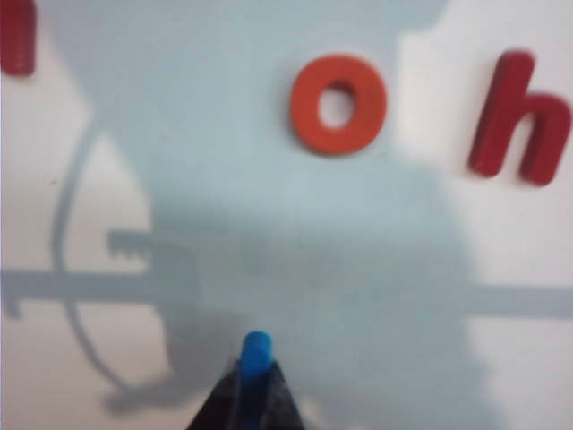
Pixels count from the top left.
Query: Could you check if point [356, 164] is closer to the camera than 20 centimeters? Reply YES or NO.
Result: YES
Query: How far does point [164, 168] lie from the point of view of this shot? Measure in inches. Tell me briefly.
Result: Measured from the camera, point [164, 168] is 4.3 inches away.
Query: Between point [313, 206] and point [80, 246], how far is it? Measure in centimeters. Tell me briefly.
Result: The estimated distance from point [313, 206] to point [80, 246] is 6.8 centimeters.
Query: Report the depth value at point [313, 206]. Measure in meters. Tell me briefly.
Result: The range from the camera to point [313, 206] is 0.111 meters.
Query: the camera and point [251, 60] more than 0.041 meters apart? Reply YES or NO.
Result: YES
